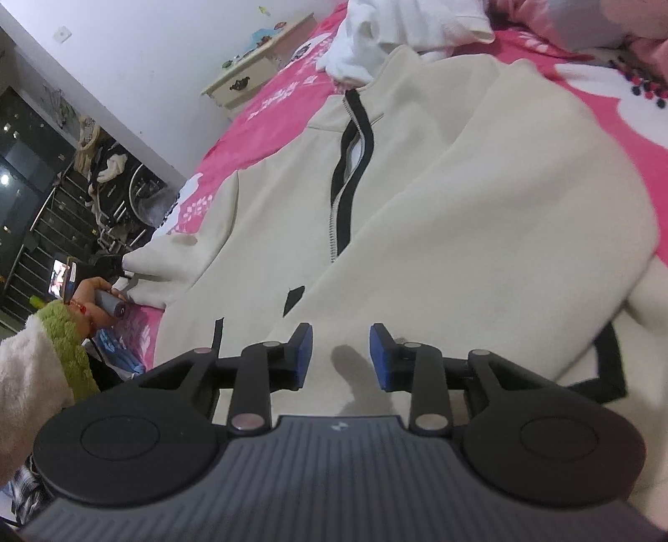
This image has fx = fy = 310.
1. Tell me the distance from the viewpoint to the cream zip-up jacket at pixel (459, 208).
Around 7.2 in
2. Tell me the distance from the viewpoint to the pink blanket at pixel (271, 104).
Around 24.6 in
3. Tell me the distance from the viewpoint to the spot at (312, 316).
Around 8.3 in
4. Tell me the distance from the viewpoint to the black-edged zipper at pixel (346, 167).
Around 12.4 in
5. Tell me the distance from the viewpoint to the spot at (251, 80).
Around 46.1 in
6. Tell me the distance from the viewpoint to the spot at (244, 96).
Around 50.3 in
